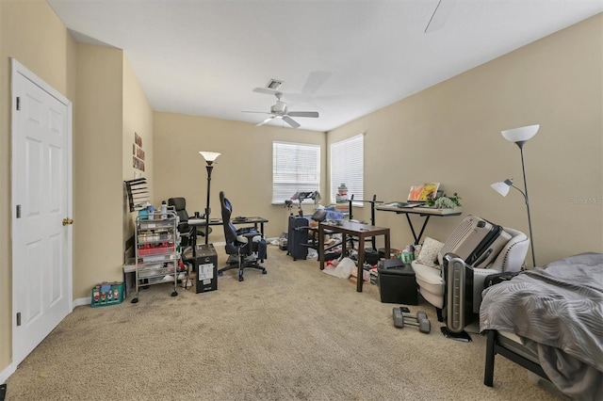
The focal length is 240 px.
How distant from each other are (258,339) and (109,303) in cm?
179

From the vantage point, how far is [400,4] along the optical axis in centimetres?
206

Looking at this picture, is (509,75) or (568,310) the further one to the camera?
(509,75)

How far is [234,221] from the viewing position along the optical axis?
4160 mm

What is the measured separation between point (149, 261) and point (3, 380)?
1.38 m

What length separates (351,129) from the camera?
5.48m

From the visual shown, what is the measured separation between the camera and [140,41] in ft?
8.57

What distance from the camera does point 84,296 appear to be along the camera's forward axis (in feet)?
8.60

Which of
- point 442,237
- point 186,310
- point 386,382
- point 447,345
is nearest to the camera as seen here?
point 386,382

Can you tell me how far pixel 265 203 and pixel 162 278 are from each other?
3095mm

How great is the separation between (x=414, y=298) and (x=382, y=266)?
46 cm

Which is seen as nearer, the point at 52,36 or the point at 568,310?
the point at 568,310

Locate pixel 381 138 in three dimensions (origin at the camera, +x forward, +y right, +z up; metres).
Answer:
(4.71, 1.53, 1.19)

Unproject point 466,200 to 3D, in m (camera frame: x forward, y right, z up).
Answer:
(3.30, 2.23, -0.01)

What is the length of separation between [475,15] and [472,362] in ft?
9.44

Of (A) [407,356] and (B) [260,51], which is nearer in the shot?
(A) [407,356]

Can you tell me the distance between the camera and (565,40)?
7.89 feet

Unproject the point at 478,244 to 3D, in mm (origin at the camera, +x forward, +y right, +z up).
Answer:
(2271, 1638, -406)

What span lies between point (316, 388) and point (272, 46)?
310 centimetres

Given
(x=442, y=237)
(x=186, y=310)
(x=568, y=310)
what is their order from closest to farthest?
(x=568, y=310)
(x=186, y=310)
(x=442, y=237)

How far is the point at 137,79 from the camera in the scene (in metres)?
3.45

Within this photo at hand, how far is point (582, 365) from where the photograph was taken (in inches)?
47.8

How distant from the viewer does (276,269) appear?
12.5ft
